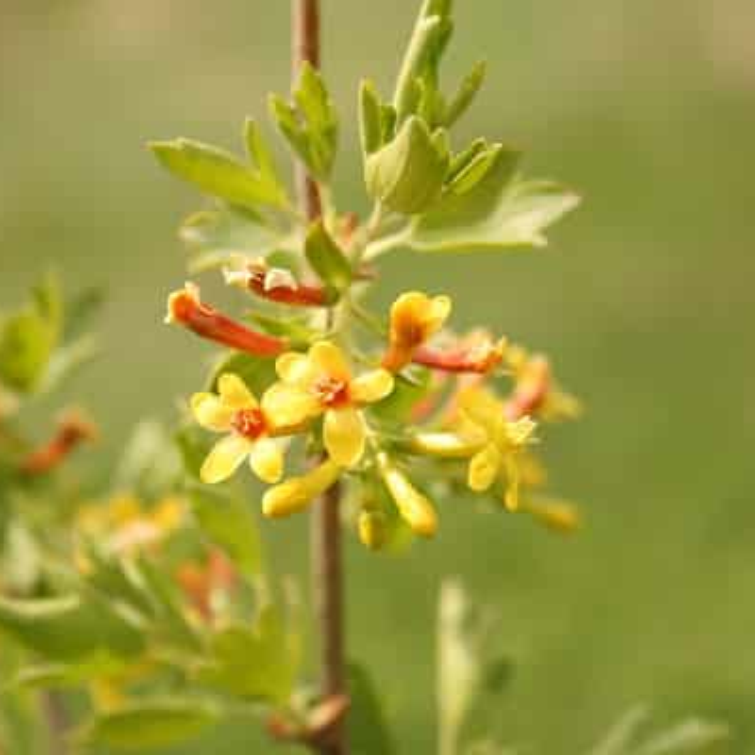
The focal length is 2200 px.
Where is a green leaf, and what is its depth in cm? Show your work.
Pixel: (491, 212)
Edge pixels: (402, 240), (570, 191)
Apparent size = √((570 - 402)² + (240 - 191)²) = 175 px
Real size ≈ 2.0 cm
Depth = focal length · real size / apparent size = 2200 · 2.0 / 175 = 25.1 cm
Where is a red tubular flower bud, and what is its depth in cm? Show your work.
Pixel: (219, 325)
Edge pixels: (168, 301), (280, 353)
Apparent size = √((280 - 168)² + (353 - 301)²) = 123 px
Real size ≈ 1.3 cm
Depth = focal length · real size / apparent size = 2200 · 1.3 / 123 = 23.3 cm
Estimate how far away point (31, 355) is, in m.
0.32
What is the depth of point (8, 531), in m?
0.32
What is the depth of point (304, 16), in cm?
25.0
